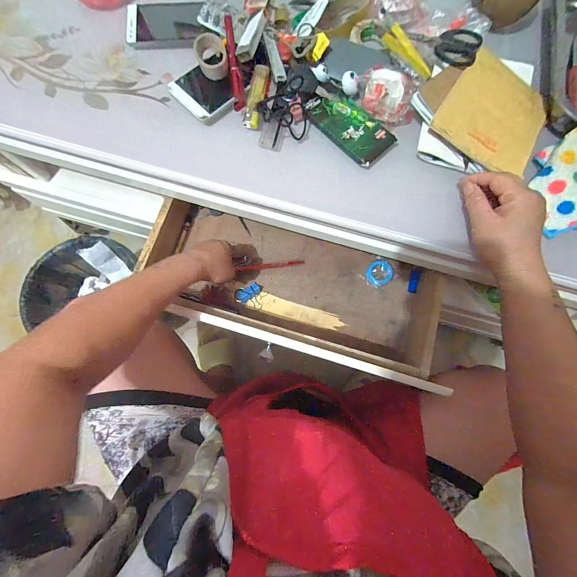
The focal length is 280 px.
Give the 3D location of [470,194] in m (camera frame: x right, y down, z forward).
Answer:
(0.213, -0.110, 0.324)

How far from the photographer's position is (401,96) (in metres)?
0.35

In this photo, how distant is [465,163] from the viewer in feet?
1.15

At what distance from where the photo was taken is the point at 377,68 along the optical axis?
0.34m

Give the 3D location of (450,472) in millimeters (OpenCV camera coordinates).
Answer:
(224, 254, 383)

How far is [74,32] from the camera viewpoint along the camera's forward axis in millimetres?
390

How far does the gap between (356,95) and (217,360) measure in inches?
25.94

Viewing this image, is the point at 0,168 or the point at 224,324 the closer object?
the point at 224,324

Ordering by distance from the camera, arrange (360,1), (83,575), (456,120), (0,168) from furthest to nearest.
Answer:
(0,168), (360,1), (456,120), (83,575)

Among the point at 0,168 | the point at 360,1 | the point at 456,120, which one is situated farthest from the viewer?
the point at 0,168

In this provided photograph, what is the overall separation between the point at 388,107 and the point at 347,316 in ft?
1.10

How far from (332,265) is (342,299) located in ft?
0.22

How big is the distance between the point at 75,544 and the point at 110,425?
25.3cm

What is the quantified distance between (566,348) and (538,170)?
0.774 ft

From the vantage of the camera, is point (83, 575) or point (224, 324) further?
point (224, 324)

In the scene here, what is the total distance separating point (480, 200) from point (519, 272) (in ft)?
0.29

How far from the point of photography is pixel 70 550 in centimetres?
14.7

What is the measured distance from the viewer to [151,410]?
0.38 metres

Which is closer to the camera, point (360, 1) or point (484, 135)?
point (484, 135)

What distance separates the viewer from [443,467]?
387mm

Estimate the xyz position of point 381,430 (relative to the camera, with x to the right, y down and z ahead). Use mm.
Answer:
(141, 215, 419)

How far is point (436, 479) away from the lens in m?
0.38

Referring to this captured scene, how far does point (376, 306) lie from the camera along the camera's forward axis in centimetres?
53.1
